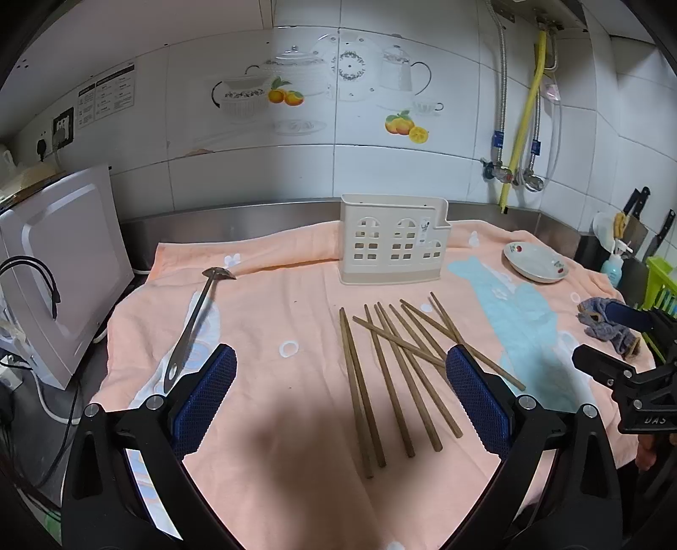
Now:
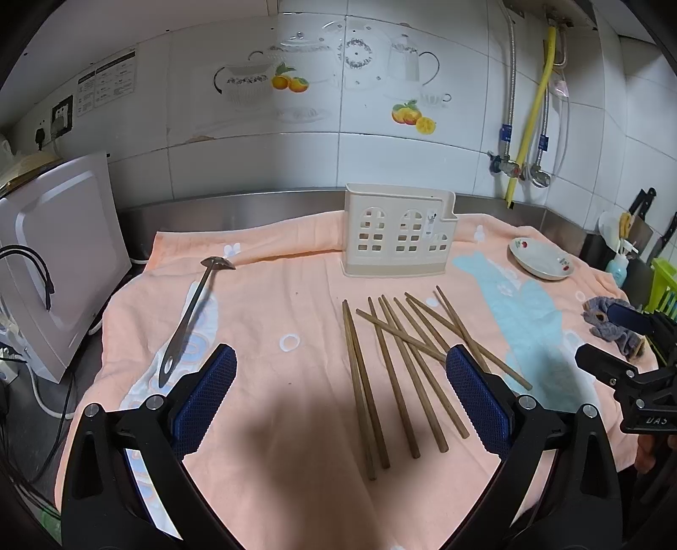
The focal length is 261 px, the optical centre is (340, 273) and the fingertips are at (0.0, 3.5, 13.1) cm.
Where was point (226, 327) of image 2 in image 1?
[227, 334]
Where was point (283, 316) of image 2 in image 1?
[282, 324]
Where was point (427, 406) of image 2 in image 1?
[422, 408]
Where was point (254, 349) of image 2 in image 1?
[254, 356]
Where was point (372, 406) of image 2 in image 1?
[369, 409]
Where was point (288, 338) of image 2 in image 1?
[287, 345]
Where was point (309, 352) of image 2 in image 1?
[308, 357]
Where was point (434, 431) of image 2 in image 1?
[429, 431]
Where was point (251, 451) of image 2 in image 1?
[253, 453]
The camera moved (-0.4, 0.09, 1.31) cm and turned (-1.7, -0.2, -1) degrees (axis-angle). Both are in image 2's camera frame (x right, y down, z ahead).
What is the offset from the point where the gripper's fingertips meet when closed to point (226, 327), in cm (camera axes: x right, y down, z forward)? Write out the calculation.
In image 1: (227, 334)
Lens distortion: small
Without the rotation = (227, 334) rotated by (1.7, 0.2, 1) degrees = (228, 324)
Parallax in y = 324 - 327 = -3 px, too small to triangulate
Estimated depth ≈ 31.0 cm
Right of the camera ≈ -14.8 cm
Down from the camera ≈ 6.9 cm
Offset = (right, down, depth) - fingertips = (-14.8, 6.9, 31.0) - (0.0, 3.5, 13.1) = (-14.8, 3.4, 17.9) cm
Between the fingers? no
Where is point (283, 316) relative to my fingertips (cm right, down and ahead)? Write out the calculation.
In image 1: (282, 324)
Lens distortion: small
Without the rotation = (282, 324) rotated by (1.7, 0.2, 1) degrees = (282, 315)
Parallax in x = 282 - 283 = -1 px, too small to triangulate
Estimated depth ≈ 33.6 cm
Right of the camera ≈ -7.5 cm
Down from the camera ≈ 5.6 cm
Offset = (right, down, depth) - fingertips = (-7.5, 5.6, 33.6) - (0.0, 3.5, 13.1) = (-7.5, 2.1, 20.5) cm
Between the fingers? no
